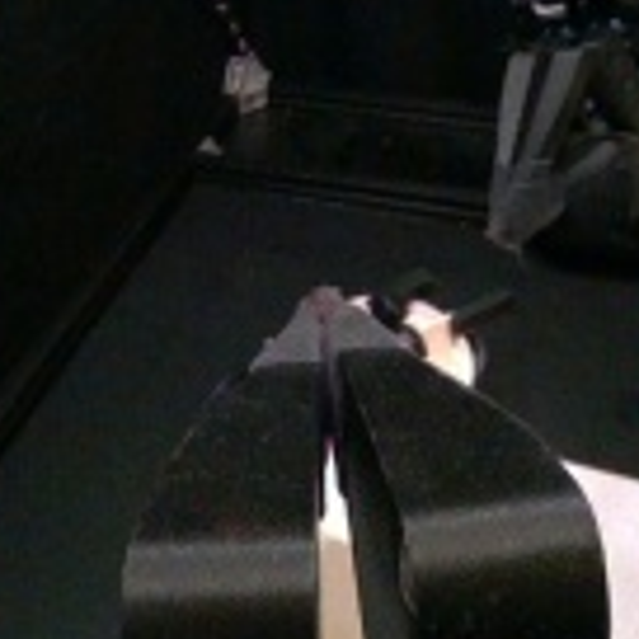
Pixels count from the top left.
Question: Roughly how far is the surface at (575, 542) from the surface at (232, 171) in the actual scene? I need it in mm. Answer in JSON.
Answer: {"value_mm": 746}

Question: Roughly how far is the surface at (265, 599) from the surface at (528, 608) in the actual scene? I need it in mm. Answer in JSON.
Answer: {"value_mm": 25}

Question: Which has the larger depth value, the surface at (232, 171) or the surface at (575, 542)? Answer in JSON.
Answer: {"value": "surface at (232, 171)"}

